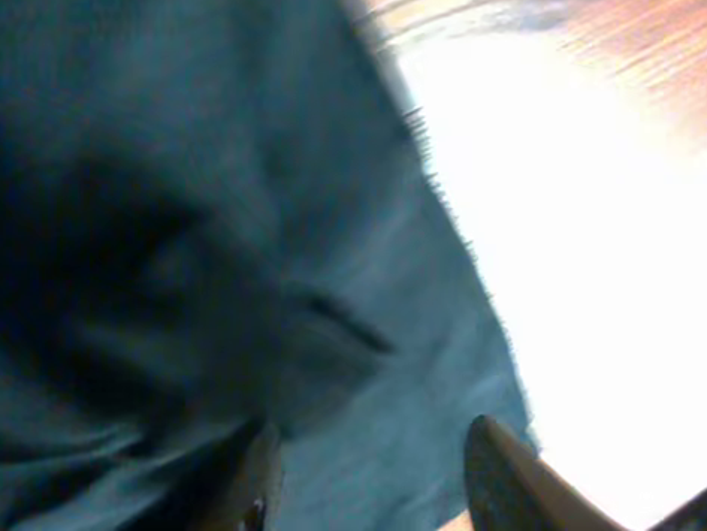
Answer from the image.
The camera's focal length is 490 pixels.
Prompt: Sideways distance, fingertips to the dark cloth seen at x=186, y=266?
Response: left 42 mm

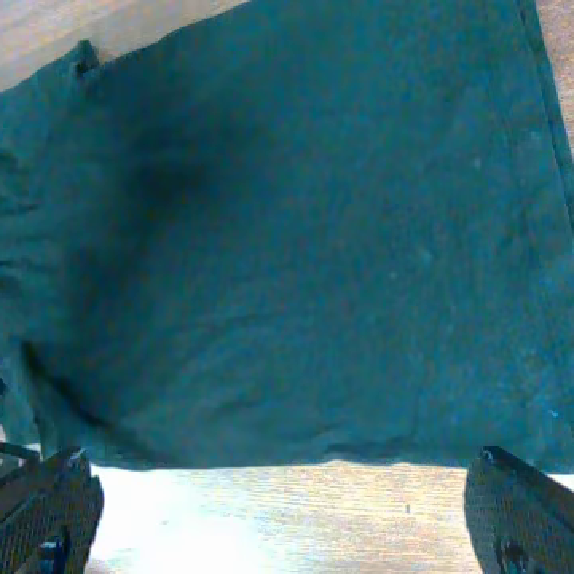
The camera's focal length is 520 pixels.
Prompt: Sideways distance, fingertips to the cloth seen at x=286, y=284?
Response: right 3 mm

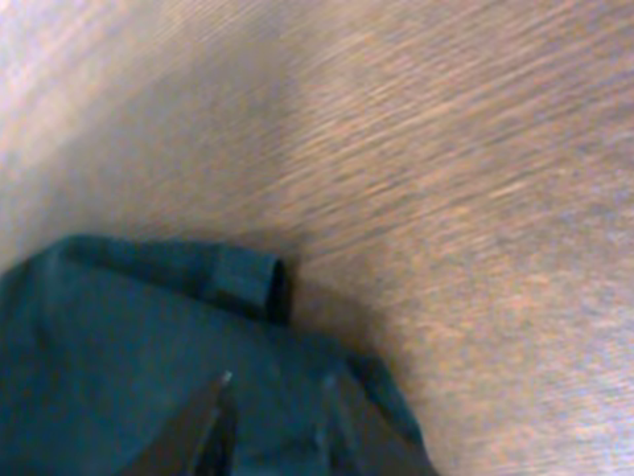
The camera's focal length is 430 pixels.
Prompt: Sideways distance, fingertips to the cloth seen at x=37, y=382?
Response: left 114 mm

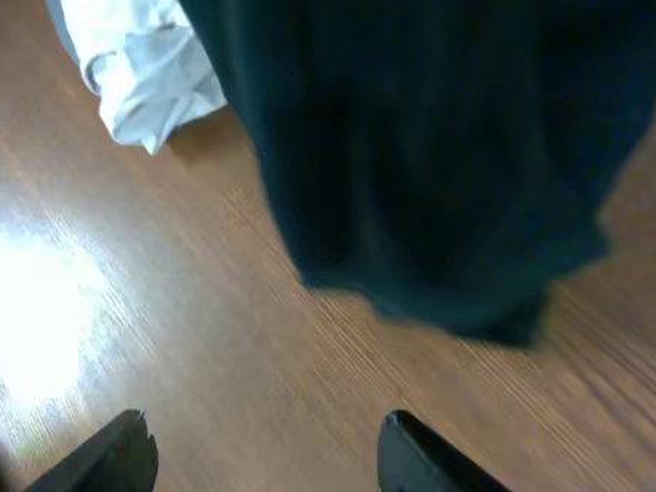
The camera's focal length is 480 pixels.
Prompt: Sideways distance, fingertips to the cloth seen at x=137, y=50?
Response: left 81 mm

